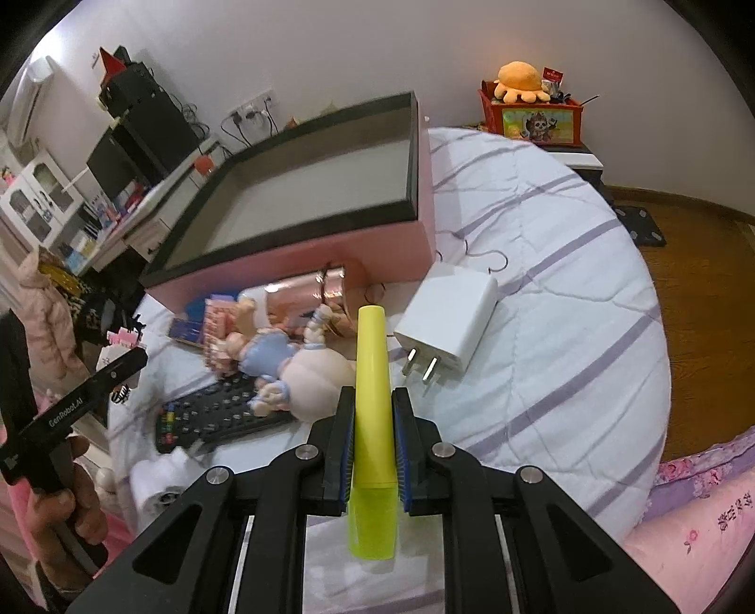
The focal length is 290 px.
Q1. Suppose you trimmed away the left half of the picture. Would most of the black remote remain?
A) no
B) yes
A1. A

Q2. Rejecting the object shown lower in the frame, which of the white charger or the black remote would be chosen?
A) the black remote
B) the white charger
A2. B

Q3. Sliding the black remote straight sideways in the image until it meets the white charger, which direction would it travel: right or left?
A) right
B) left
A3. A

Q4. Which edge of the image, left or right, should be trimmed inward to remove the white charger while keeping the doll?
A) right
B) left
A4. A

